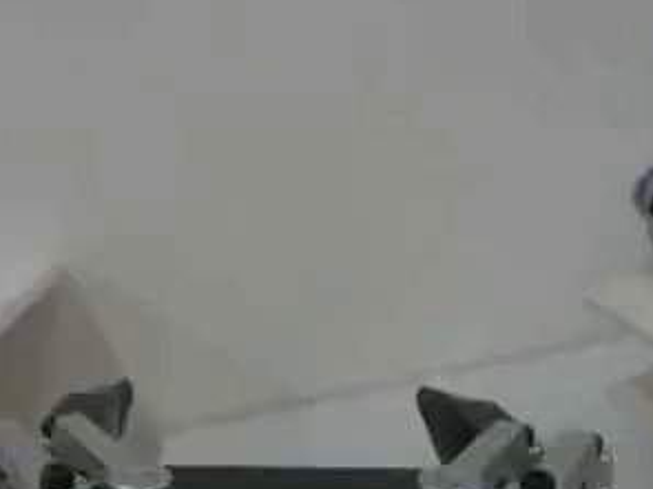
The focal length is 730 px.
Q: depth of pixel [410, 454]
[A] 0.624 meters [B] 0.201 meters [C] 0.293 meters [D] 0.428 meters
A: A
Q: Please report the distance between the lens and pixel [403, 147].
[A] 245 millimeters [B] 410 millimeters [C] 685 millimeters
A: C
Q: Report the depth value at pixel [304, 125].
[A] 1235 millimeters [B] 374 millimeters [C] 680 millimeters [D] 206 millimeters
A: C
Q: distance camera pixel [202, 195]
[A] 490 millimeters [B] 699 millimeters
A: B
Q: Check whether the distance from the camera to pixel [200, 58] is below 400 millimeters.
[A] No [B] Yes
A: A
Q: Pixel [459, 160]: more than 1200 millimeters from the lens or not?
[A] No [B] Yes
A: A
